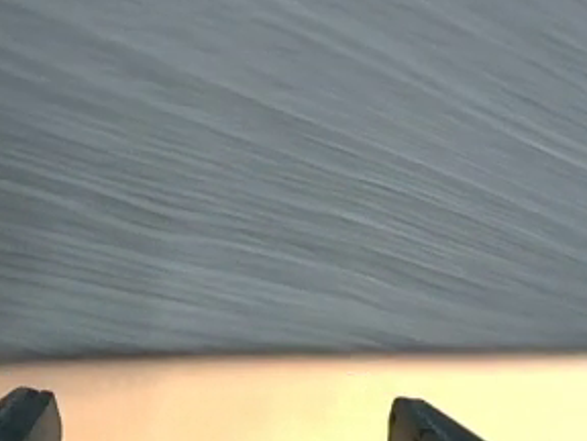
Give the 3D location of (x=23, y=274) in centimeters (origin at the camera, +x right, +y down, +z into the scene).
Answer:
(-6.7, 1.3, 19.3)

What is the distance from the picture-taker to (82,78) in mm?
202

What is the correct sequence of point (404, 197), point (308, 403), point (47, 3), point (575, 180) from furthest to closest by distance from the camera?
point (575, 180)
point (404, 197)
point (308, 403)
point (47, 3)

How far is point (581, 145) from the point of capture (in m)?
0.335

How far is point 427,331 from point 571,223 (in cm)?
9.0

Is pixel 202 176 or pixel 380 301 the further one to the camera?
pixel 380 301

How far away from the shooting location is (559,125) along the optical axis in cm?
32.5

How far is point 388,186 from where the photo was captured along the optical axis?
26.9cm

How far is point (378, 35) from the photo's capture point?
0.264 m

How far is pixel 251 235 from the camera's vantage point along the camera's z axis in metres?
0.236

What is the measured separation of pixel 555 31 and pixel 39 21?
0.671 ft

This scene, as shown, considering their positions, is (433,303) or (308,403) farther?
(433,303)

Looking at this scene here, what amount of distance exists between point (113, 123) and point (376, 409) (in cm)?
13.2

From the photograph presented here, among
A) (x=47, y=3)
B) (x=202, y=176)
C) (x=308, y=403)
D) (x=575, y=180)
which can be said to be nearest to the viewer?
(x=47, y=3)

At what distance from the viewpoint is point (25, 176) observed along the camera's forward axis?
19.3 centimetres

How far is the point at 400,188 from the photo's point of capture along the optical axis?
27.2 centimetres

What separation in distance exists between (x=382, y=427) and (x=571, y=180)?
0.434 feet

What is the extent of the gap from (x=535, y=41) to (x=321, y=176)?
0.115 meters

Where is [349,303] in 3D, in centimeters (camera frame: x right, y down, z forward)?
(1.8, 2.7, 26.0)

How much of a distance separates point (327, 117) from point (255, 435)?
100 millimetres

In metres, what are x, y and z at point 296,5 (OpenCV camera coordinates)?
(0.000, -0.062, 0.243)

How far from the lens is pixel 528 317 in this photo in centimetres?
32.0
